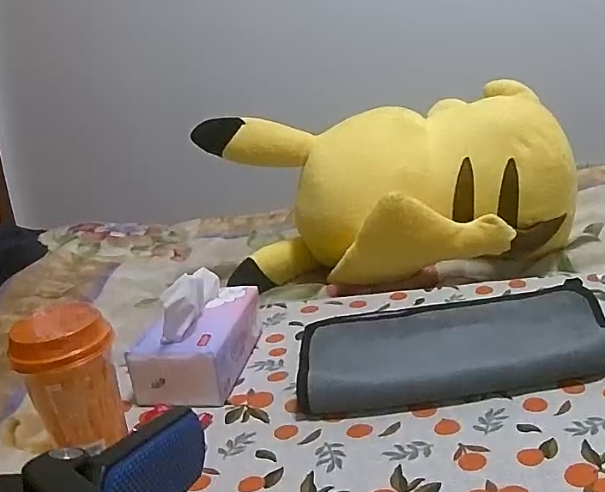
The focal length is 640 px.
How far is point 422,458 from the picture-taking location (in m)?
0.454

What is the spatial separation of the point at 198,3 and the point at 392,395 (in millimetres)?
1619

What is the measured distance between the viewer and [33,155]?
6.700 feet

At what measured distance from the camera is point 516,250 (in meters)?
0.806

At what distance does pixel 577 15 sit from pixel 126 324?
1.596m

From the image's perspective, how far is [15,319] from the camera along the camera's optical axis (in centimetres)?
81.2

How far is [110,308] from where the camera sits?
877 mm

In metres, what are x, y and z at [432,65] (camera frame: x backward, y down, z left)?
(-1.826, -0.540, -0.377)

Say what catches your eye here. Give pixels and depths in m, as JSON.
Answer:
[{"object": "grey towel", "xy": [458, 352], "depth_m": 0.572}, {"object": "yellow plush toy", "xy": [432, 185], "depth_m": 0.818}, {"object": "tissue box", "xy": [198, 348], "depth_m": 0.565}, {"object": "orange cup", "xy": [68, 383], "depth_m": 0.427}]

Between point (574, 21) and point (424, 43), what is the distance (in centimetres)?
47.1

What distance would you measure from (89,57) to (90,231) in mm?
985

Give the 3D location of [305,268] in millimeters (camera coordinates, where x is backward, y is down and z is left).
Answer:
(-923, 32, -4)

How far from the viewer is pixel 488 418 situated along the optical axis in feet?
1.592

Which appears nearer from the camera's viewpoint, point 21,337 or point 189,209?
point 21,337

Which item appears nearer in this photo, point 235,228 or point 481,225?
point 481,225

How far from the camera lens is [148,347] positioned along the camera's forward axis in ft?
1.900

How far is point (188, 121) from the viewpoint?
1.956 metres

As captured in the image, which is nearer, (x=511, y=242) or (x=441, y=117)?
(x=511, y=242)
